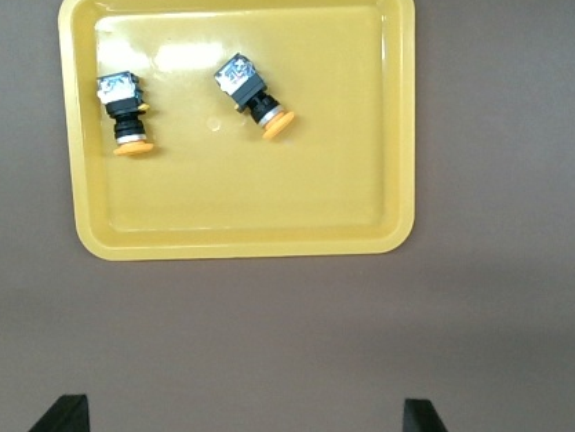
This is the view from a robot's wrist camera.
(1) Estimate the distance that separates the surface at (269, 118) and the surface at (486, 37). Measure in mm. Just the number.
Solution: 228
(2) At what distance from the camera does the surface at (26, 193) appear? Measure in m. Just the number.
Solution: 0.550
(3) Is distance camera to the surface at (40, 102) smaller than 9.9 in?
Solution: No.
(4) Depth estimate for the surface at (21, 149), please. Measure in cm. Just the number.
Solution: 54.4
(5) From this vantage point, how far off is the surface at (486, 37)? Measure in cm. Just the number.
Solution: 52.3
